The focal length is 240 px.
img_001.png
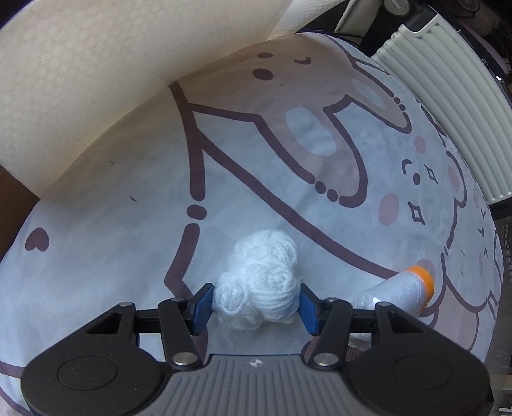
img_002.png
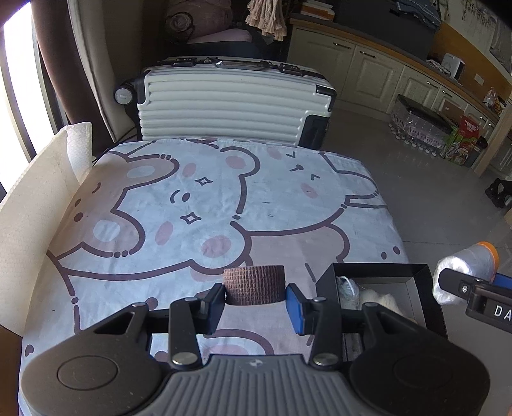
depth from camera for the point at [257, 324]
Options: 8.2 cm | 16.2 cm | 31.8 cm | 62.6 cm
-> 31.8 cm
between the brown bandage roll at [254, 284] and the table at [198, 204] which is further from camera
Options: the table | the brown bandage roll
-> the table
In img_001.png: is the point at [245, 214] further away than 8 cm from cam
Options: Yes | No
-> Yes
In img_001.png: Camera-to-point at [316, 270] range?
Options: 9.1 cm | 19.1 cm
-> 19.1 cm
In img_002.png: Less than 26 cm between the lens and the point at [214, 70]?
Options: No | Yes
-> No
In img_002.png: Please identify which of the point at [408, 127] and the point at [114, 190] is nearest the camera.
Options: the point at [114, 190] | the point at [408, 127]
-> the point at [114, 190]
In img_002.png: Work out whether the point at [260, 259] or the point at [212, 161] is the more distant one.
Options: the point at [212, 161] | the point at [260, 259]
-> the point at [212, 161]
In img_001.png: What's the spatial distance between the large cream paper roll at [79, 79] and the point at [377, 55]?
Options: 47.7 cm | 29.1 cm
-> 47.7 cm
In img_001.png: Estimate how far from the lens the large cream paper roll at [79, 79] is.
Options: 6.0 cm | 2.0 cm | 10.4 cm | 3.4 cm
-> 10.4 cm
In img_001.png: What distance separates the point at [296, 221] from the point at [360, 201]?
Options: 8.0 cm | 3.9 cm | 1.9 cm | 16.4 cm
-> 8.0 cm
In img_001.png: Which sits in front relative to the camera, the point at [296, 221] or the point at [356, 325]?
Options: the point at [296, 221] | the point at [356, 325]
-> the point at [356, 325]
